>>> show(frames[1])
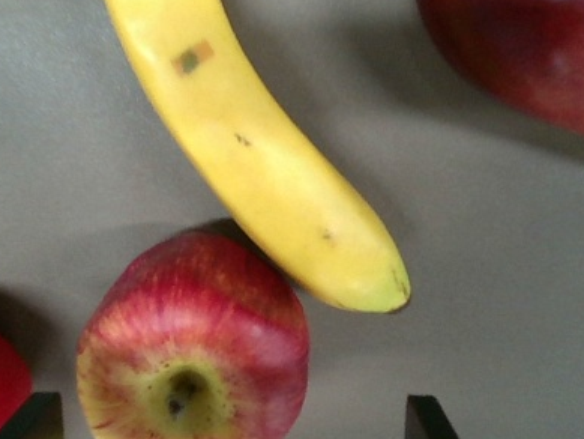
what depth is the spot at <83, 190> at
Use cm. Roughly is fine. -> 21 centimeters
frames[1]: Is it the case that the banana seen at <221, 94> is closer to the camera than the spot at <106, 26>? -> yes
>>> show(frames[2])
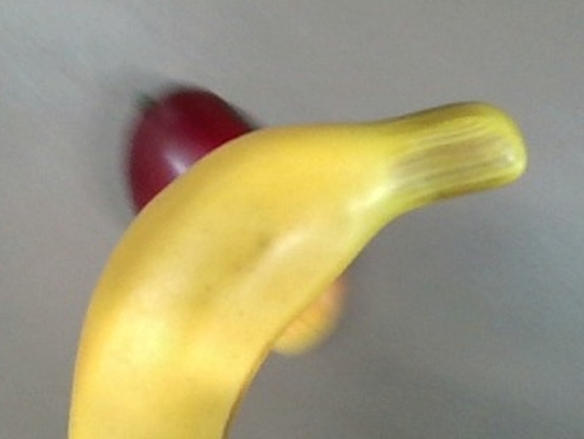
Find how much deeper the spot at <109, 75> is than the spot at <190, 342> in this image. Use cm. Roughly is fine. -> 20 centimeters
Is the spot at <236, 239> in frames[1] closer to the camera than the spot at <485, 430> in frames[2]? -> yes
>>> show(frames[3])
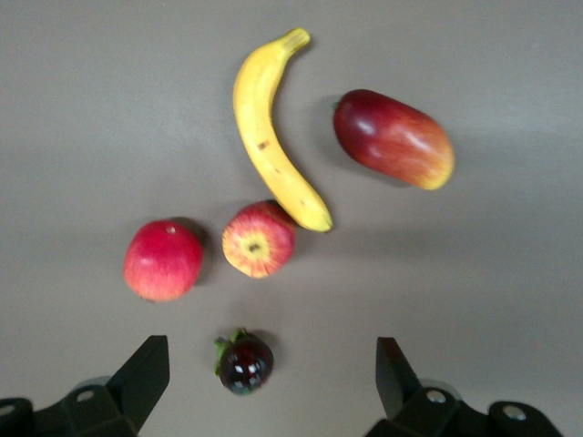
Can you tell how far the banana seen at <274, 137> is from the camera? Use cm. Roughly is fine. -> 33 centimeters
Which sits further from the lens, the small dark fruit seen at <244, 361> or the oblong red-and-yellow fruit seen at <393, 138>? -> the small dark fruit
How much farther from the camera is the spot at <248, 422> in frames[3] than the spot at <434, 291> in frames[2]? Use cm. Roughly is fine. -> 9 centimeters
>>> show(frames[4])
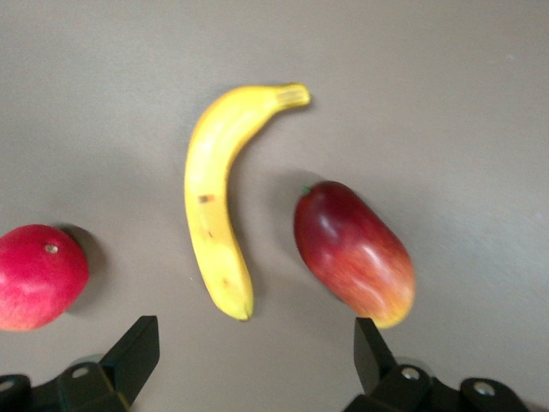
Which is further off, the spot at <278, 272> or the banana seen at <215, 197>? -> the spot at <278, 272>
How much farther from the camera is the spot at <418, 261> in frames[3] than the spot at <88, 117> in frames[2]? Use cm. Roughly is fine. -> 5 centimeters
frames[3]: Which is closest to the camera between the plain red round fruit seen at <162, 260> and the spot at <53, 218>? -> the plain red round fruit seen at <162, 260>
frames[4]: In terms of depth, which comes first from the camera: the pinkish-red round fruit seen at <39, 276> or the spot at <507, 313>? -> the pinkish-red round fruit seen at <39, 276>
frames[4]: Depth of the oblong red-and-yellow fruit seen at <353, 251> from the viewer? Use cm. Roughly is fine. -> 22 centimeters
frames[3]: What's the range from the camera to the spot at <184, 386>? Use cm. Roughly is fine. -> 43 centimeters
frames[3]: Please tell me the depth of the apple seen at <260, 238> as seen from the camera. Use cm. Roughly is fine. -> 32 centimeters
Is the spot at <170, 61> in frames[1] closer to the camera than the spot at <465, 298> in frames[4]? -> yes
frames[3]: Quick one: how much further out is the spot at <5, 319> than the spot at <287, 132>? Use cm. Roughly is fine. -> 7 centimeters
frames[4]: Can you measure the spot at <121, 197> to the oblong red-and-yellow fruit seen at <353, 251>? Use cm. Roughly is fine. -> 20 centimeters
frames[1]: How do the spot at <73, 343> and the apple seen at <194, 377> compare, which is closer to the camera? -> the apple seen at <194, 377>
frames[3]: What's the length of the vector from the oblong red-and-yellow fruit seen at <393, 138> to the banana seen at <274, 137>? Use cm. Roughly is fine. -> 11 centimeters
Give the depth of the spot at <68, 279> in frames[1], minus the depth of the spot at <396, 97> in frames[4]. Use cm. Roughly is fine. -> -5 centimeters
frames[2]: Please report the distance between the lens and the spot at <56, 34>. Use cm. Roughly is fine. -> 32 centimeters
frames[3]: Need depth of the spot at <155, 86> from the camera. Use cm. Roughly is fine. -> 35 centimeters
